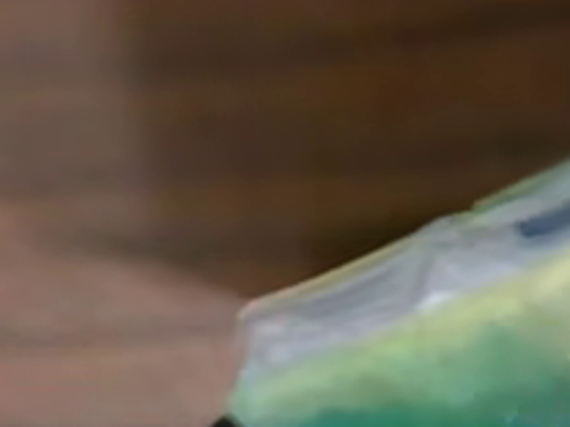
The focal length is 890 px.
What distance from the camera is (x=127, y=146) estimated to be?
0.110 m

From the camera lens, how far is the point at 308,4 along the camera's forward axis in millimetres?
99

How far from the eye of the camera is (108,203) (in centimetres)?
11.3

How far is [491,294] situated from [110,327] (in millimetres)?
56

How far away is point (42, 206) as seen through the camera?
0.376 feet

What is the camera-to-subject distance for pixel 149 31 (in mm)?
104

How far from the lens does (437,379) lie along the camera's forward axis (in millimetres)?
79

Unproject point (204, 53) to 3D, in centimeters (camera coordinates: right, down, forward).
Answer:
(-0.9, -1.8, 10.4)

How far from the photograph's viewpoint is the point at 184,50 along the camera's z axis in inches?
4.10

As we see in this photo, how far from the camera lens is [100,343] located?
4.73 inches

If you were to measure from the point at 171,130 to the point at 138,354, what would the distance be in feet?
0.098

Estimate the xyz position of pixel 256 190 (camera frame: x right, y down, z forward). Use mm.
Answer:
(-3, -3, 108)

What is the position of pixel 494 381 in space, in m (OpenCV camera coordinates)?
(0.019, 0.015, 0.078)

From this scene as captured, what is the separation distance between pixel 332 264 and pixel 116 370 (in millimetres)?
32

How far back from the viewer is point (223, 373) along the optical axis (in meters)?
0.118
